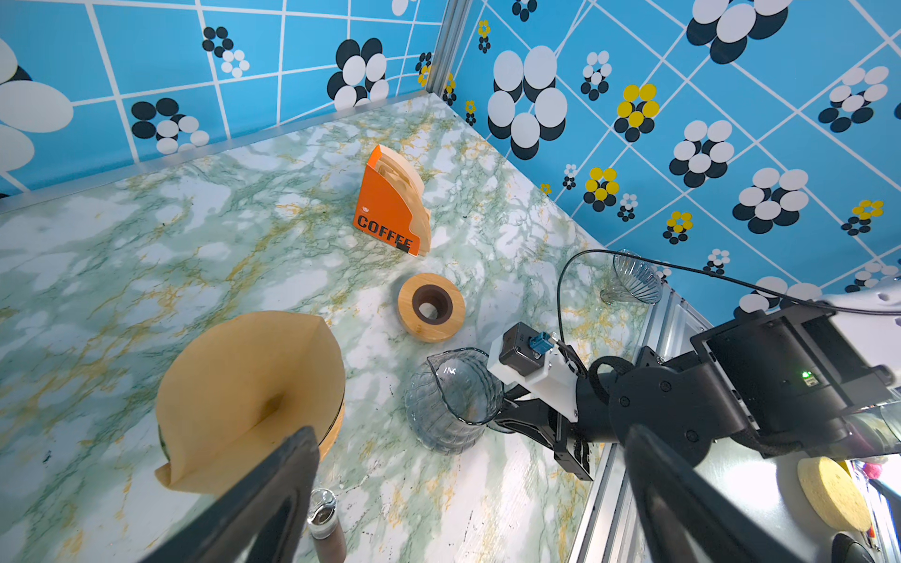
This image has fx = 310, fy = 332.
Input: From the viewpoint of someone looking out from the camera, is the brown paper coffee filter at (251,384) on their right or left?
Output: Left
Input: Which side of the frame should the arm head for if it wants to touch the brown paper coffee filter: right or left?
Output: Left
